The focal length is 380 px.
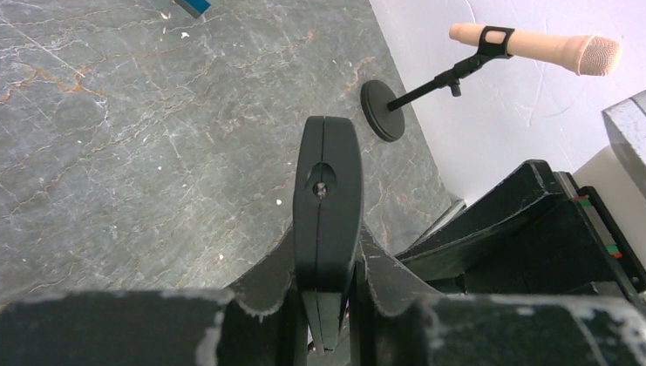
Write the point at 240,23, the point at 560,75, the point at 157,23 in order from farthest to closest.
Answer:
the point at 560,75
the point at 240,23
the point at 157,23

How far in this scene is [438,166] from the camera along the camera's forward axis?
85.1 centimetres

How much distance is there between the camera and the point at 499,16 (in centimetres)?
71.2

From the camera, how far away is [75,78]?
0.300 metres

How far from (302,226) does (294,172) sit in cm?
38.7

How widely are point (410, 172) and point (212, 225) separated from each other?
1.424ft

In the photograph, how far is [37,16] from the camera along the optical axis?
0.962 feet

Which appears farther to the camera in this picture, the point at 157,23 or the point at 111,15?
the point at 157,23

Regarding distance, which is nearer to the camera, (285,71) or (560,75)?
(285,71)

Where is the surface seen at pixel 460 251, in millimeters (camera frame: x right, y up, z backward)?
(75, -37, -202)

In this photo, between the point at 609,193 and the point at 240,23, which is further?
the point at 240,23

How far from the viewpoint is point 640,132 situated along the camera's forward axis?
0.122 metres

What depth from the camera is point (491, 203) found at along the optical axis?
0.189m

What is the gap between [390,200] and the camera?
1.996 ft

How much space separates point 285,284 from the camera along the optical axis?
0.273 ft

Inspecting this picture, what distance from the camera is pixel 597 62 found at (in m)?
0.429

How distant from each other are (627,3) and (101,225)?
81.4 cm

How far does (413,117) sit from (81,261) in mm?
652

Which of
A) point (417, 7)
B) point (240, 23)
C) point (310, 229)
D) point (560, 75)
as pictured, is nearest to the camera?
point (310, 229)

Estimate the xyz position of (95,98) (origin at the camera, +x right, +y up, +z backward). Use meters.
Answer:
(-0.185, 0.068, -0.308)

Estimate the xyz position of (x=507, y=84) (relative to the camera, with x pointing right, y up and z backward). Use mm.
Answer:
(369, 198, -730)

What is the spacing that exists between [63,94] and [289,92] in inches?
10.27
